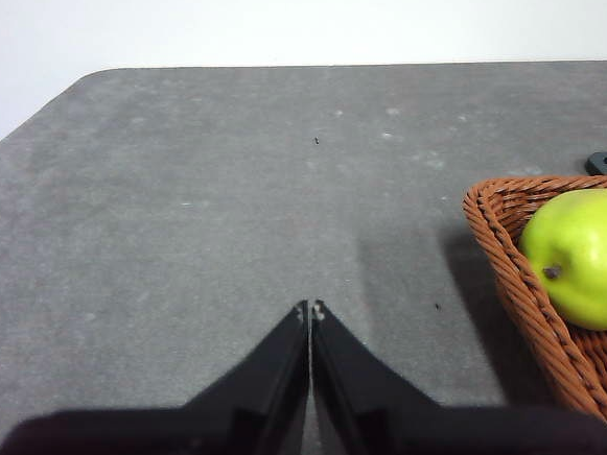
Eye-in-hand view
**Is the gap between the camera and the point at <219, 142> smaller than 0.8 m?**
Yep.

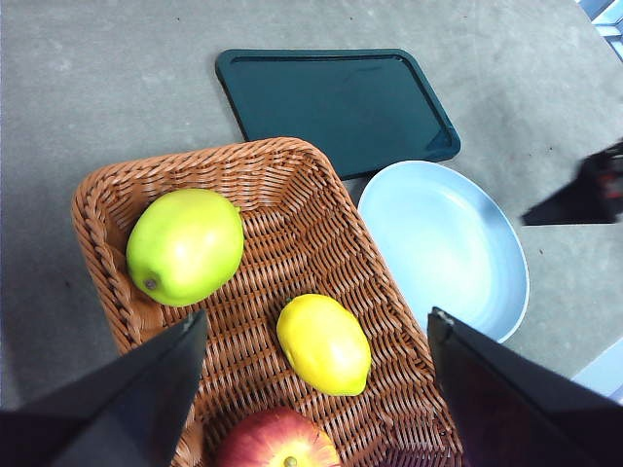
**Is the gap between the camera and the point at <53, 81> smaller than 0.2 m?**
Nope.

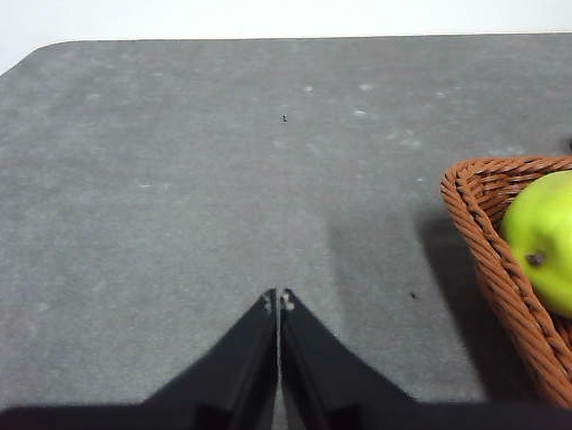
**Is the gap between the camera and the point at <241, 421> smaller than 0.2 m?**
Yep.

